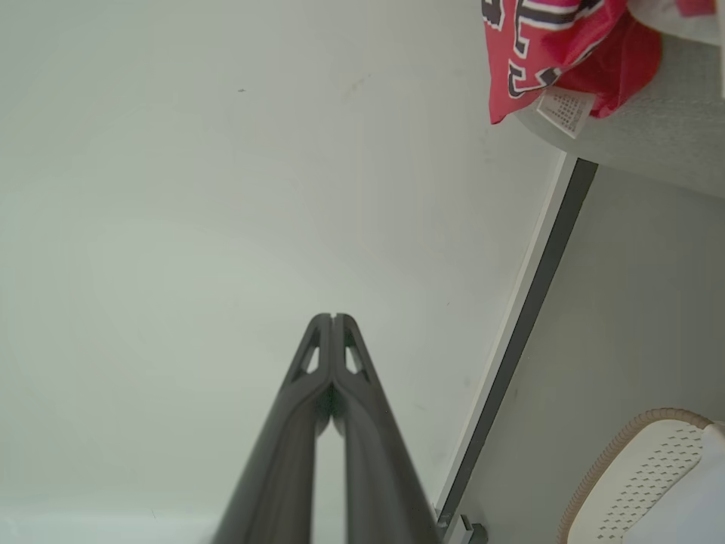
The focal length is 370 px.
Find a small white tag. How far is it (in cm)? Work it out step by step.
Position in the image: (565, 106)
Edges: (542, 93), (586, 118)
Size in the image = sqrt((586 - 542)**2 + (118 - 93)**2) = 51 px
True size ~ 2.6 cm
Depth = focal length * true size / size in the image = 370 * 2.6 / 51 = 18.9 cm
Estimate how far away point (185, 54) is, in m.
0.50
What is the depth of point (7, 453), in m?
0.83
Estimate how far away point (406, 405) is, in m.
0.83
